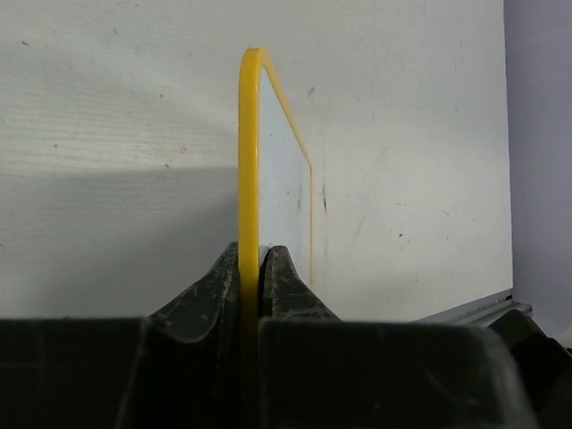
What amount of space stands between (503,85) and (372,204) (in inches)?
17.38

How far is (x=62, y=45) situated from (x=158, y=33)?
0.240 feet

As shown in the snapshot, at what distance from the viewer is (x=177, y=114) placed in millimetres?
316

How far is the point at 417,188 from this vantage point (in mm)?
538

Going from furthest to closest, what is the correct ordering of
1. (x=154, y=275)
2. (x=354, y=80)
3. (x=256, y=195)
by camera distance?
(x=354, y=80)
(x=154, y=275)
(x=256, y=195)

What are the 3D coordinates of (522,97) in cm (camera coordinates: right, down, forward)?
(44.4, -22.1, 74.9)

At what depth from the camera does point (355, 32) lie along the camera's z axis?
0.457 m

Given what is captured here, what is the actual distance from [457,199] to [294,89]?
13.62 inches

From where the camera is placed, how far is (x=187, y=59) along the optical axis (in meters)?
0.321

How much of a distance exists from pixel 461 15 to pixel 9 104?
0.639 meters

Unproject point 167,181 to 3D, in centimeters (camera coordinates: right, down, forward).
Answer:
(-9.4, -2.6, 31.0)

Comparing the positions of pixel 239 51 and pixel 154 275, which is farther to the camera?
pixel 239 51

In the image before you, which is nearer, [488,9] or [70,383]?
[70,383]

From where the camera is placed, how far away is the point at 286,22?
389 millimetres

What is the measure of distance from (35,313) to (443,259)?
0.512 m

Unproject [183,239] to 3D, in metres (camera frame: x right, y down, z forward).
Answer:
(-0.083, 0.020, 0.319)

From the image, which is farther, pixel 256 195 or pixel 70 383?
pixel 256 195

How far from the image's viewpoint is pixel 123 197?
0.945 ft

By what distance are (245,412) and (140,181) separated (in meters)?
0.227

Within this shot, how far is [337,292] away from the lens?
436 mm

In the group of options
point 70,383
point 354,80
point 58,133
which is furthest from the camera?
point 354,80

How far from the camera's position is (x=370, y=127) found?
473 mm

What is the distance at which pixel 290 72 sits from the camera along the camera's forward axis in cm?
39.3
